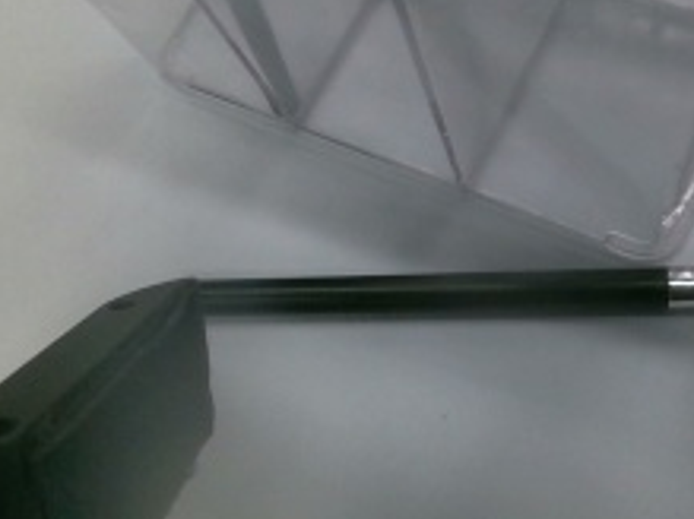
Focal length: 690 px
(1) Point 603,77 is how far from the camera?
Solution: 135 millimetres
(2) Point 587,74 is how far from the camera?
Solution: 136 millimetres
(3) Point 505,302 is how far from the camera?
Solution: 126 millimetres
(4) Point 315,476 is how far from the camera?
Solution: 130 millimetres
(5) Point 258,204 is how far from the camera?
Solution: 153 millimetres
